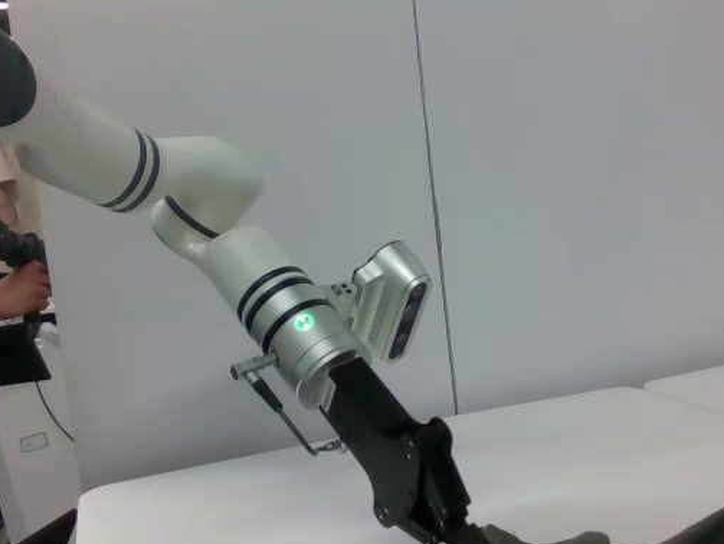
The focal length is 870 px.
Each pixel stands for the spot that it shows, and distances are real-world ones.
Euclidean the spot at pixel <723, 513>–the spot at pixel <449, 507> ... 19.3 cm.
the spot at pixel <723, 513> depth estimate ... 57.2 cm.
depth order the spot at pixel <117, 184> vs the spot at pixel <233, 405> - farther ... The spot at pixel <233, 405>.
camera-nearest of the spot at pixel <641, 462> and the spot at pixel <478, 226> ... The spot at pixel <641, 462>.
